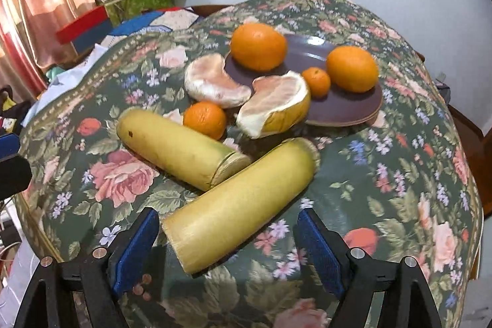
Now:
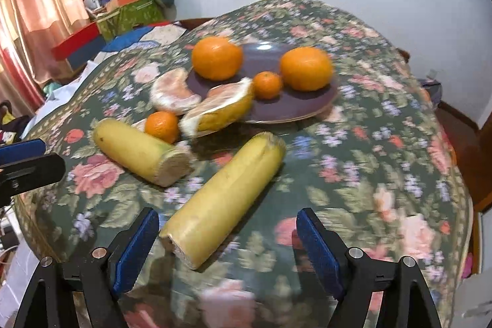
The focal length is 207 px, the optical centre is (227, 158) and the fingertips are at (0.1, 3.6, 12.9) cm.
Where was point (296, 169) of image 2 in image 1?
[355, 177]
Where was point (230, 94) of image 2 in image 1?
[289, 90]
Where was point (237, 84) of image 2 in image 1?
[287, 79]
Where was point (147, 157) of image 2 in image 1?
[198, 159]
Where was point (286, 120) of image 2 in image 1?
[345, 124]
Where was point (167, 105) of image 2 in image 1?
[211, 95]
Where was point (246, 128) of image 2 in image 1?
[300, 128]
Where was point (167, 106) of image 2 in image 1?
[212, 96]
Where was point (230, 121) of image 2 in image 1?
[295, 122]
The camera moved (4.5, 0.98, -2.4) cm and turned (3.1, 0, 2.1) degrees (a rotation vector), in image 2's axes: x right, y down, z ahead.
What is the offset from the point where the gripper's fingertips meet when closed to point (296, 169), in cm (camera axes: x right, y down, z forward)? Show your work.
Match in image 1: (355, 177)
Lens distortion: too large to triangulate
Depth by eye ~ 16.4 cm
Right of the camera ~ 5.7 cm
Down from the camera ~ 0.9 cm
Offset = (right, down, depth) - fingertips = (5.7, 0.9, 16.4) - (0.1, 3.6, 12.9) = (5.6, -2.7, 3.5) cm
Between the fingers? no
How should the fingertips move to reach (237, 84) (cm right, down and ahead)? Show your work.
Match in image 1: (287, 79)
Lens distortion: too large to triangulate
Depth by eye ~ 19.9 cm
Right of the camera ~ 1.0 cm
Down from the camera ~ -7.5 cm
Offset = (right, down, depth) - fingertips = (1.0, -7.5, 19.9) - (0.1, 3.6, 12.9) = (0.9, -11.1, 7.0) cm
Between the fingers? no
